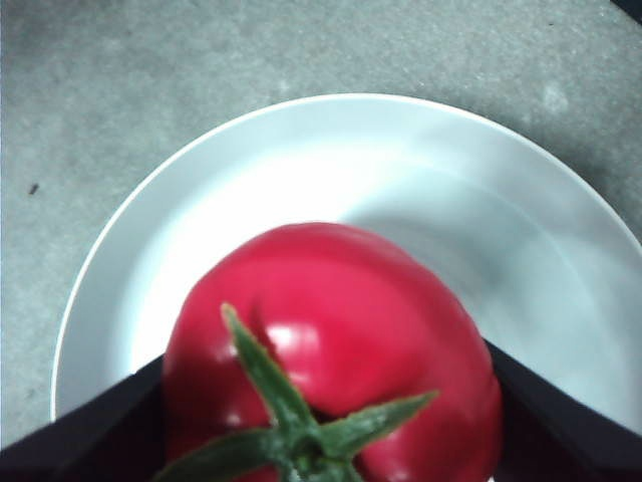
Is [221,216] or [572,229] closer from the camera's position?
[572,229]

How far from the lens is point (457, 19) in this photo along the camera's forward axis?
0.489 feet

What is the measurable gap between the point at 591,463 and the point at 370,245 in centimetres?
5.2

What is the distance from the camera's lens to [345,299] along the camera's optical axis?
3.32 inches

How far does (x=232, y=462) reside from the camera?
8.3cm

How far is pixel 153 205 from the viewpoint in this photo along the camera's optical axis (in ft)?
0.492

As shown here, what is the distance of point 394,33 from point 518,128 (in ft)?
0.169

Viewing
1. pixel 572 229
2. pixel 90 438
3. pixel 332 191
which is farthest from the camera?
pixel 332 191

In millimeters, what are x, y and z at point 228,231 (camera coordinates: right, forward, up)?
(-34, 155, 3)

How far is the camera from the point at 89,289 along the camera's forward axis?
150mm

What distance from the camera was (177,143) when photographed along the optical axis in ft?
0.545

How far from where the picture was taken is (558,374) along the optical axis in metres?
0.133

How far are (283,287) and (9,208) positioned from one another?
150 mm

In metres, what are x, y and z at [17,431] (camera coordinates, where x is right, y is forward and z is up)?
(-0.118, 0.170, -0.073)

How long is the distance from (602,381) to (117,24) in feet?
0.674

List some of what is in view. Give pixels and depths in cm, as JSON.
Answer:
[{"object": "tomato", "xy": [341, 321], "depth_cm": 8.3}, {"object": "plate", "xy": [401, 171], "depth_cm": 14.4}]

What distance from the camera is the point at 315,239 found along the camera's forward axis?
93mm

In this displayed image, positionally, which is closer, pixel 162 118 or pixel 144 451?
pixel 144 451
